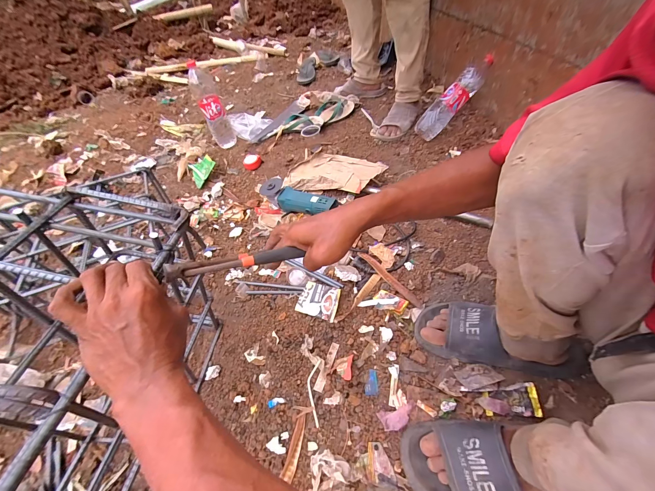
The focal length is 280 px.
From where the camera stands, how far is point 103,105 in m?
1.51

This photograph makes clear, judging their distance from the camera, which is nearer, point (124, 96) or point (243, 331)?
point (243, 331)

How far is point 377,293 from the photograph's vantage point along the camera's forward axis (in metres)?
0.64

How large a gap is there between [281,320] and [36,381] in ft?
1.62

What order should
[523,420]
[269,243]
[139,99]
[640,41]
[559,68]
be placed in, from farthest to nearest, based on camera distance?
1. [139,99]
2. [559,68]
3. [523,420]
4. [269,243]
5. [640,41]

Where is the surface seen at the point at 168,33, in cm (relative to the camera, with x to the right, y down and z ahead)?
(-116.3, -155.1, 204.6)

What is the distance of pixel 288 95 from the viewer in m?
1.42

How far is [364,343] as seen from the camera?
0.58 metres

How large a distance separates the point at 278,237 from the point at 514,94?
0.98 metres

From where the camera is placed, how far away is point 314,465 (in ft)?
1.50

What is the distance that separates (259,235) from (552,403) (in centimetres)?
73.5

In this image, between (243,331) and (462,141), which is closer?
(243,331)

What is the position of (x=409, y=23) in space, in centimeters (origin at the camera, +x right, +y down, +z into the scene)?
(25.9, -69.8, 87.8)

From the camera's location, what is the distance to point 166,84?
1677mm

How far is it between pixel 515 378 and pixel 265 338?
0.49 metres

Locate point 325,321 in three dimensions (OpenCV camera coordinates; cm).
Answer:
(-0.5, 16.8, 61.9)

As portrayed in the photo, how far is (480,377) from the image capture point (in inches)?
19.62

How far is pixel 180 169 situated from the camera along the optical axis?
108.1 cm

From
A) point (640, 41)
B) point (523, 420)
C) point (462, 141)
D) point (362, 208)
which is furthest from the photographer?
point (462, 141)

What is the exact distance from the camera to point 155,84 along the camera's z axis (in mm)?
1601

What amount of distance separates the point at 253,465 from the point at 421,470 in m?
0.35

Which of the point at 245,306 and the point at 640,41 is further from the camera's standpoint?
the point at 245,306

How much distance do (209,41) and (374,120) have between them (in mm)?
1655
